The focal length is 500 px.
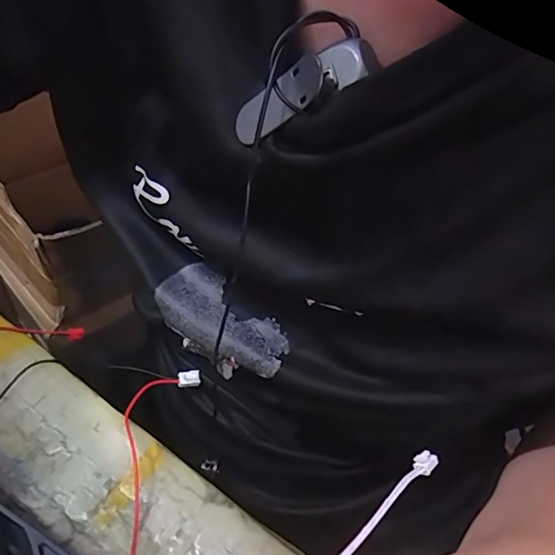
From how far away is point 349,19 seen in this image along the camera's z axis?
17.5 centimetres

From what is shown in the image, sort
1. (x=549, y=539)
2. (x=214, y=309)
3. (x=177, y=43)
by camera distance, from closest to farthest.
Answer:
(x=549, y=539)
(x=177, y=43)
(x=214, y=309)

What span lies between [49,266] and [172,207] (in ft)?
1.488

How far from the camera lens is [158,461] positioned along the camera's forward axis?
0.878 ft

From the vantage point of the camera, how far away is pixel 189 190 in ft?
0.811

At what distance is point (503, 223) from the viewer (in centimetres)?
19.5

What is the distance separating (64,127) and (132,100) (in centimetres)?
5.2

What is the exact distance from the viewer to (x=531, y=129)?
0.583ft

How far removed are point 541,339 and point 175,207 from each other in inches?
7.17

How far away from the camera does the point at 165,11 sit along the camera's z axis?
0.206m

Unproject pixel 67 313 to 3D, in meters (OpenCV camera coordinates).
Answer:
(-0.306, 0.053, 0.729)

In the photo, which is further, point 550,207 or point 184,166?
point 184,166

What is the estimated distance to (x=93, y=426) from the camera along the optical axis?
27.6 centimetres

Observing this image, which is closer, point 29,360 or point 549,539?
point 549,539

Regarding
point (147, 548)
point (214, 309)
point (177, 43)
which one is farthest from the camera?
point (214, 309)

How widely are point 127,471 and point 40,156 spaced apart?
33.95 inches

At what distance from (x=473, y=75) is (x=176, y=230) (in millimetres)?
159

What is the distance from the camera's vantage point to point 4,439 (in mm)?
266

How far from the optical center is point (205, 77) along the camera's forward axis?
8.10 inches

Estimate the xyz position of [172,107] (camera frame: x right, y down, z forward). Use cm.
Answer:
(-4.8, -7.8, 23.0)

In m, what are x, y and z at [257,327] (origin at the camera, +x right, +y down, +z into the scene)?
(-0.011, 0.028, 0.279)

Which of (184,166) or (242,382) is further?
(242,382)
